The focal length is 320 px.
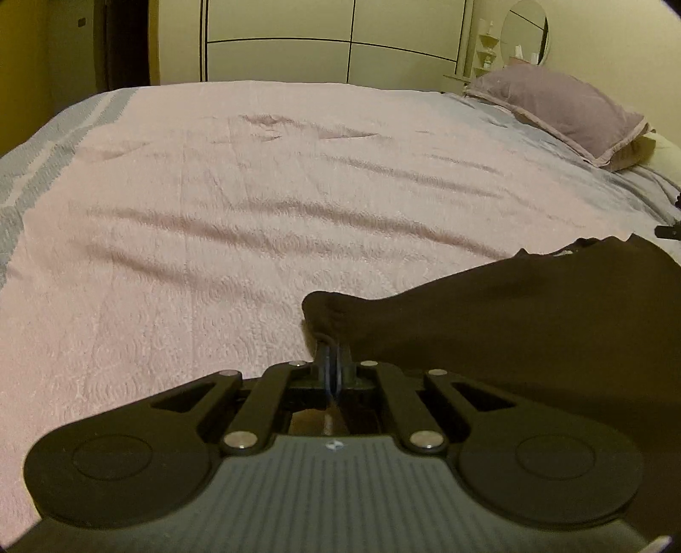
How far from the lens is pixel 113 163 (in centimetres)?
35.3

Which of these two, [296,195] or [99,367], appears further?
[296,195]

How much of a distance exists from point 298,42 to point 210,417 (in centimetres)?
211.3

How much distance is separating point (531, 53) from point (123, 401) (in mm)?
2417

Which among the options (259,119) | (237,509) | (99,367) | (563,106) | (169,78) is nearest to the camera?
(237,509)

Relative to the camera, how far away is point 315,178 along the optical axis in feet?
1.133

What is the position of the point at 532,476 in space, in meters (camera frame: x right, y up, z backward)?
(0.039, -0.039, -0.044)

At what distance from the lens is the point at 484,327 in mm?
180

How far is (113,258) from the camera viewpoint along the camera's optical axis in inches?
8.60

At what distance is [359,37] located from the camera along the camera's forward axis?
5.237 feet

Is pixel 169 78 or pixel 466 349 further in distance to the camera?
pixel 169 78

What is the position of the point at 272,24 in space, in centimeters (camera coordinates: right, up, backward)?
(-38.6, 155.5, -141.8)

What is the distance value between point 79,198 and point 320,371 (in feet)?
1.272

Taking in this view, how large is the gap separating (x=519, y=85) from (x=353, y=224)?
123.5 centimetres

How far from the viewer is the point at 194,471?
0.160 feet

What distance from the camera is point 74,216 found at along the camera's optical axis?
25.8cm

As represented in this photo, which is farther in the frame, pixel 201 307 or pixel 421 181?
pixel 421 181

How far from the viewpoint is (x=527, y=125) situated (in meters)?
0.888

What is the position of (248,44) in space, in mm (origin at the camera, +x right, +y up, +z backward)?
(-530, 1430, -1464)

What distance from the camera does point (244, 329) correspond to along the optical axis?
0.592ft

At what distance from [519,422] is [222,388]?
0.078m

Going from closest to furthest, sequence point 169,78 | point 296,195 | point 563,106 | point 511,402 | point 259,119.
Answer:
point 511,402 → point 296,195 → point 259,119 → point 563,106 → point 169,78

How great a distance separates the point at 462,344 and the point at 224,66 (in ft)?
6.716
